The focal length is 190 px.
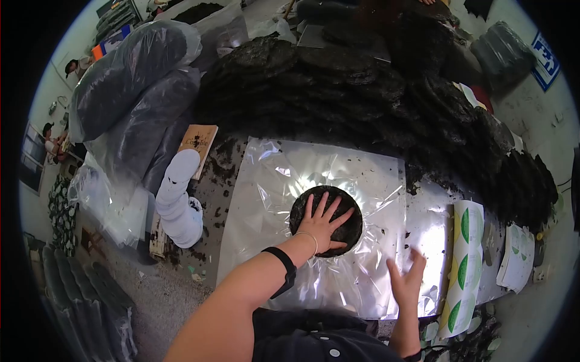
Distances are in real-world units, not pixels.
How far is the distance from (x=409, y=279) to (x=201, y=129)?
2.527 ft

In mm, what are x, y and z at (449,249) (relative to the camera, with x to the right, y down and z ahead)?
(515, 213, 484)

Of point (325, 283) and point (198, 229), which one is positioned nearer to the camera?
point (325, 283)

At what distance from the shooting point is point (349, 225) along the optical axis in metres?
0.464

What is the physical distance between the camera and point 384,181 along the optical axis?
0.542 m

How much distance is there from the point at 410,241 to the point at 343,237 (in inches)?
9.42

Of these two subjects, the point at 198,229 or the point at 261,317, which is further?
the point at 198,229

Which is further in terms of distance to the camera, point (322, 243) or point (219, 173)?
point (219, 173)

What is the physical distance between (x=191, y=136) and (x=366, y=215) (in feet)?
2.129

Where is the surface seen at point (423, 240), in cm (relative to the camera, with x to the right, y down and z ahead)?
(38.9, 16.6, 49.9)

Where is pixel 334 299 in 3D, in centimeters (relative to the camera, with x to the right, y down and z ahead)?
(7.5, 27.1, 39.8)

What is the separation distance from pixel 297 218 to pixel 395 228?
0.294 metres

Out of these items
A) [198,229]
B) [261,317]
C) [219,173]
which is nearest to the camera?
[261,317]

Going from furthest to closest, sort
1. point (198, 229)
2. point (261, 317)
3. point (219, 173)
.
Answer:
point (219, 173), point (198, 229), point (261, 317)

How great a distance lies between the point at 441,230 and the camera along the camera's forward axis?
509 millimetres

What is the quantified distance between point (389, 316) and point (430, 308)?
0.172m

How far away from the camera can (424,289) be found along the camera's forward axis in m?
0.448

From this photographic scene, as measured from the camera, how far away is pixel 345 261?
416 mm

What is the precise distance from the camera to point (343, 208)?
0.479m

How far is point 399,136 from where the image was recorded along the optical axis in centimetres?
50.5

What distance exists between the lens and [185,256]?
0.473 meters

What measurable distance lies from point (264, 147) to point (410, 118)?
0.453 meters

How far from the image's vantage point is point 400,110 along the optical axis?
450 mm
